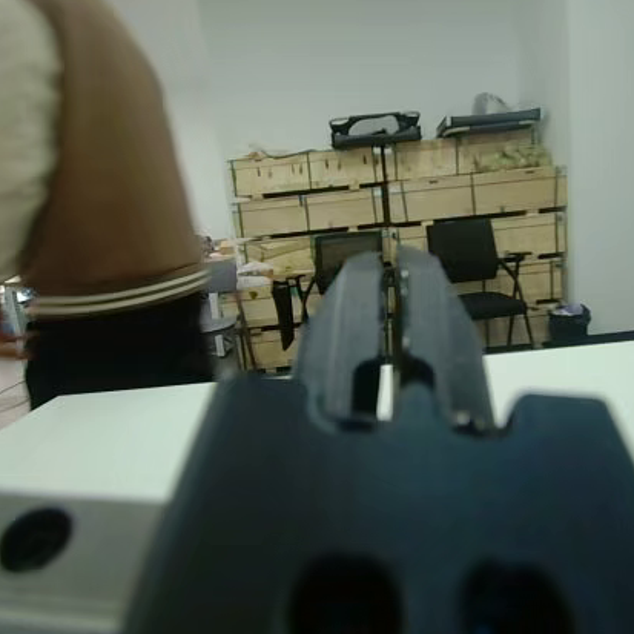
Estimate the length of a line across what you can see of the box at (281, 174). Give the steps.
True size ≈ 46.0 cm
Edge pixels: (234, 179), (309, 172)
Apparent size = √((309 - 234)² + (179 - 172)²) = 75 px
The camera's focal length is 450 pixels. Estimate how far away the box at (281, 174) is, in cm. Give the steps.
Distance from the camera = focal length × true size / apparent size = 450 × 46.0 / 75 = 276.0 cm
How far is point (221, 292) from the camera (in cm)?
258.8
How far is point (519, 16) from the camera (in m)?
2.792
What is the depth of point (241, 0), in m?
2.813
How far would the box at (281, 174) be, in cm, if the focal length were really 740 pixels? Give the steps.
Distance from the camera = focal length × true size / apparent size = 740 × 46.0 / 75 = 453.9 cm
